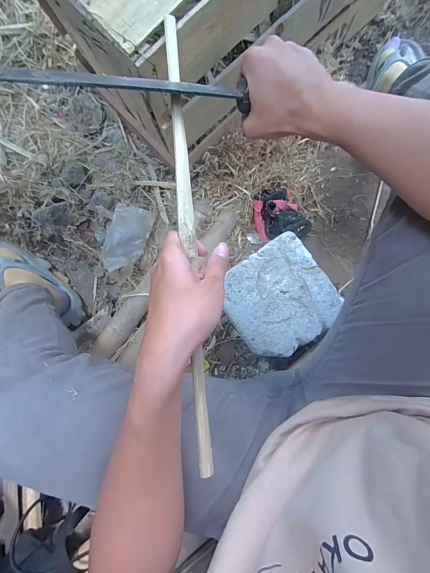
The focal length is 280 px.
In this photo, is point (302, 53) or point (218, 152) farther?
point (218, 152)

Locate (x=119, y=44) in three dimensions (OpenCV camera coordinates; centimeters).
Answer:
(-11.0, -28.0, 33.0)

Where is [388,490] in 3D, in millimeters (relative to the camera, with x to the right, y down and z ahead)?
(112, 132, 185)

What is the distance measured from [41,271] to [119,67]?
1.617 ft

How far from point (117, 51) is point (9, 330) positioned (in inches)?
15.68

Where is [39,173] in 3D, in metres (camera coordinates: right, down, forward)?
(-0.425, -0.275, 0.692)

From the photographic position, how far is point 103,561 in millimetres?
248

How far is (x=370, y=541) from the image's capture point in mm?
169

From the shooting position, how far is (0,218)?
0.692 meters

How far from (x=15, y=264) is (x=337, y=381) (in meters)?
0.705

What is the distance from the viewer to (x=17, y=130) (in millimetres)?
698

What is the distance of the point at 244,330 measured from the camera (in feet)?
1.724

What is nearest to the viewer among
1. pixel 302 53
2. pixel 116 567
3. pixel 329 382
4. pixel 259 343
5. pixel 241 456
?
pixel 116 567

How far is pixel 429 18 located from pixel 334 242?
1.820 feet

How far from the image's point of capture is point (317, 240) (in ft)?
2.076

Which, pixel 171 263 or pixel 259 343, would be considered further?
pixel 259 343

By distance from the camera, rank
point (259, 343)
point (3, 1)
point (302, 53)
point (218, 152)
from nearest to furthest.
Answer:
point (302, 53), point (259, 343), point (218, 152), point (3, 1)

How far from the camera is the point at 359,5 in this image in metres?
0.567

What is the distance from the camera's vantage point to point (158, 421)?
0.233 meters

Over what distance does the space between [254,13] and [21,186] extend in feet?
1.942

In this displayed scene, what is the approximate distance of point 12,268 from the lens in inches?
24.93

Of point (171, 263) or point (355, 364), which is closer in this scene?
point (171, 263)
